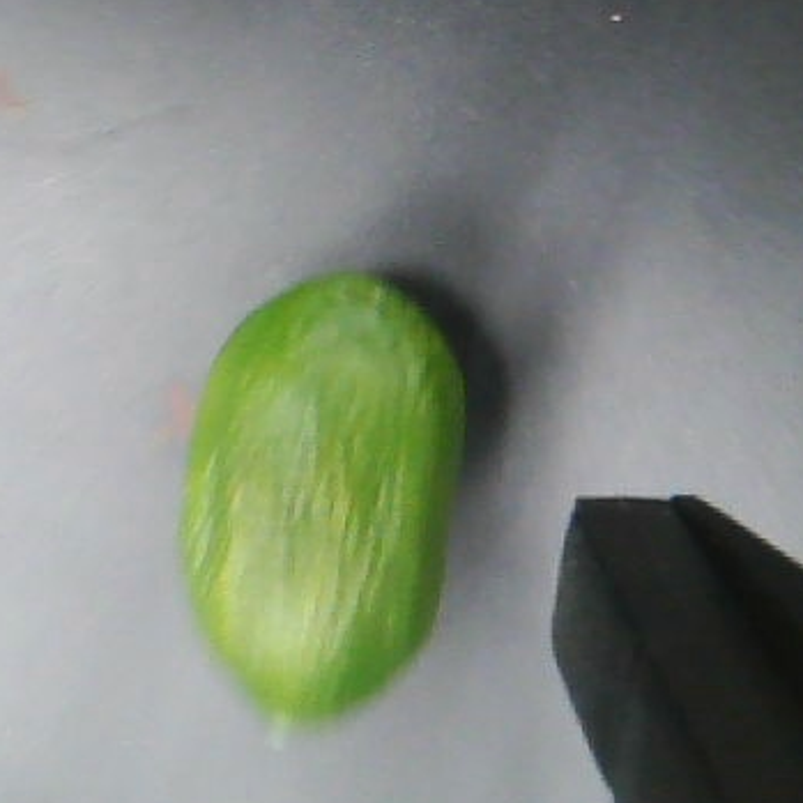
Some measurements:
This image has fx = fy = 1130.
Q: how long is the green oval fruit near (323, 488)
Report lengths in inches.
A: Approx. 3.3 in.
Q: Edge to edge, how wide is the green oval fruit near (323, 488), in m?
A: Approx. 0.049 m.
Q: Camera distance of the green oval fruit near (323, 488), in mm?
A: Approx. 197 mm.
